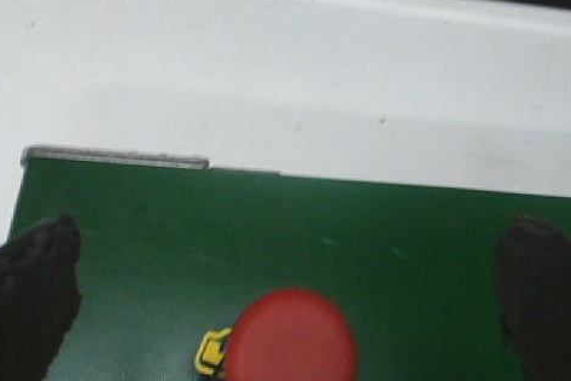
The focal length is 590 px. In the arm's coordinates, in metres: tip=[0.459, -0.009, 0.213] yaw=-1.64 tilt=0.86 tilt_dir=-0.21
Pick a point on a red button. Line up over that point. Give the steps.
Red button: at (290, 354)
Where the gripper would land: (255, 334)
Gap right in the image ≈ 0.009 m
Gap up in the image ≈ -0.004 m
Image right, in the arm's axes = (cos(yaw), sin(yaw)) = (cos(-1.64), sin(-1.64)) = (-0.069, -0.998)
Image up, in the arm's axes = (-sin(yaw), cos(yaw)) = (0.998, -0.069)
Move = gap right · image right + gap up · image up = 0.009 · (-0.069, -0.998) + (-0.004) · (0.998, -0.069) = (-0.005, -0.009) m
Goal = tip + move = (0.459, -0.009) + (-0.005, -0.009) = (0.454, -0.018) m
Distance to move = √((-0.005)² + (-0.009)²) = 0.010 m
Lined up before moving (within 0.02 m)? 0.010 < 0.02, so yes
